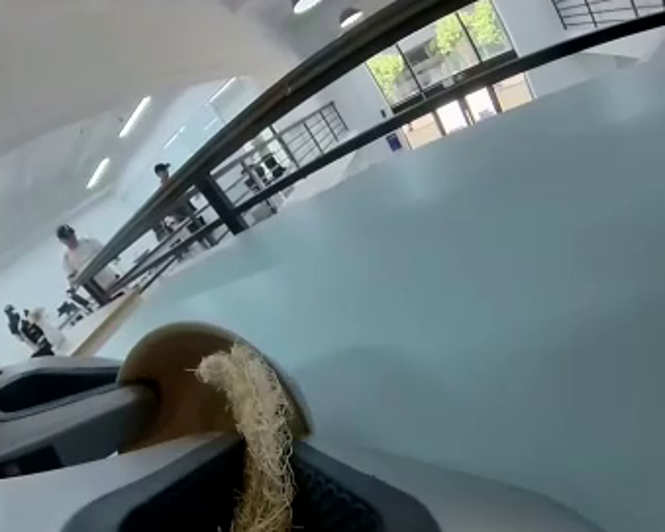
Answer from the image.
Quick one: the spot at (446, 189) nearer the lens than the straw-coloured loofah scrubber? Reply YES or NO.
NO
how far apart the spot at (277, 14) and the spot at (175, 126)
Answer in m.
approx. 2.970 metres
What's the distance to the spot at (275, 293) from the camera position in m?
approx. 0.361 metres
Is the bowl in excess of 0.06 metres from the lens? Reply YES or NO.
YES
